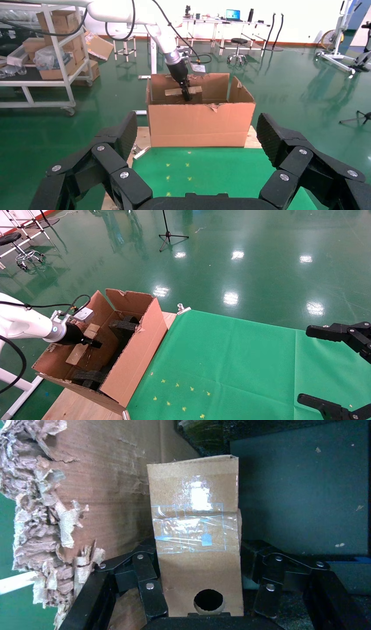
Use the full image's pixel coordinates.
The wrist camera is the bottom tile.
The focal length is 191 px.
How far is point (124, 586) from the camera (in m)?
0.115
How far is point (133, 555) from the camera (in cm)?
12.4
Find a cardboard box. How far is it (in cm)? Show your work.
Position in the image: (195, 533)
Opposite edges: (155, 540), (241, 535)
Apparent size = sqrt((241 - 155)^2 + (540 - 535)^2) = 86 px
Physical size: about 5.5 cm
Depth = focal length * physical size / apparent size = 191 * 5.5 / 86 = 12.2 cm
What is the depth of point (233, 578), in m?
0.122
